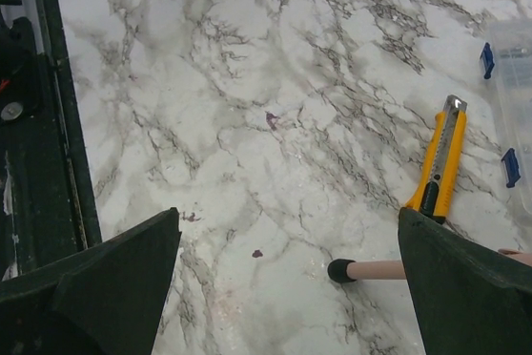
The remaining forward travel before the fingers are even with the yellow-and-black utility knife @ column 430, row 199 is 10.6 cm.
The off-center distance of the yellow-and-black utility knife from the gripper centerline is 11.8 cm to the right.
